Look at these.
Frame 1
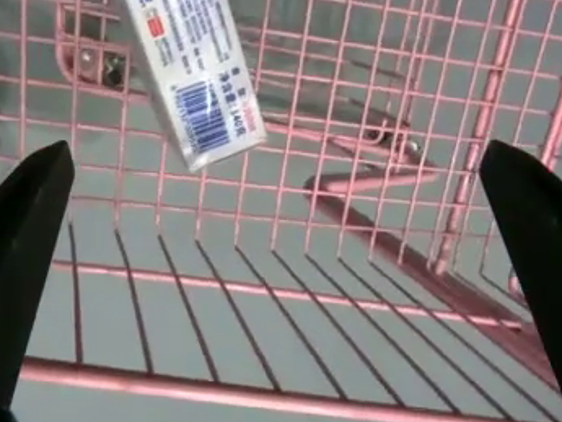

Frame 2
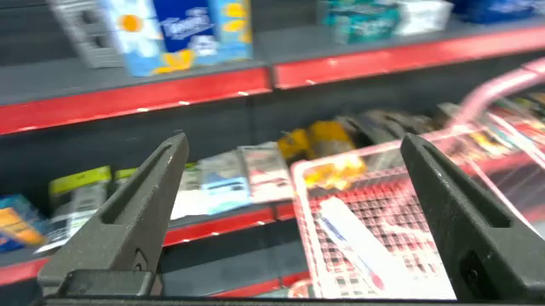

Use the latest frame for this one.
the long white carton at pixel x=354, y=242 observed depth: 53.7 cm
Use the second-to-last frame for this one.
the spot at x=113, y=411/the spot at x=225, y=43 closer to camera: the spot at x=225, y=43
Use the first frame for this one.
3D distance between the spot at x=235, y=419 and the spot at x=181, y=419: 11.3 cm
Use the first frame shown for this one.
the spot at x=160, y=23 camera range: 21.8 cm
